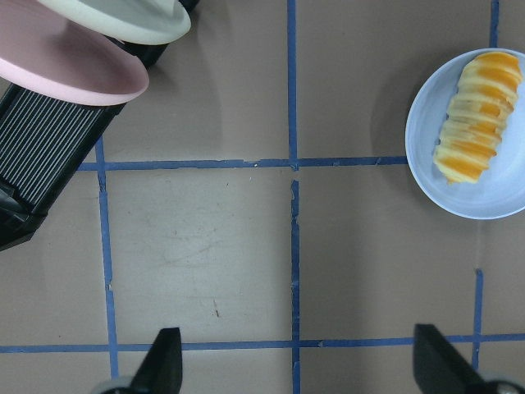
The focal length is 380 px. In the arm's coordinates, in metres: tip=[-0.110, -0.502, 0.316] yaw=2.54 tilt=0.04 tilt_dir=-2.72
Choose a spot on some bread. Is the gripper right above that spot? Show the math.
Bread: pixel (476, 126)
Spot straight below the gripper: (271, 223)
Gap right in the image ≈ 0.231 m
Gap up in the image ≈ 0.110 m
Image right, in the arm's axes = (cos(yaw), sin(yaw)) = (cos(2.54), sin(2.54)) = (-0.824, 0.566)
Image up, in the arm's axes = (-sin(yaw), cos(yaw)) = (-0.566, -0.824)
Move = gap right * image right + gap up * image up = 0.231 * (-0.824, 0.566) + 0.110 * (-0.566, -0.824) = (-0.253, 0.040) m
Target = tip + move = (-0.110, -0.502) + (-0.253, 0.040) = (-0.363, -0.462) m
Length of the move = sqrt((-0.253)^2 + 0.040^2) = 0.256 m
Lined up (within 0.02 m)? 0.256 >= 0.02, so no
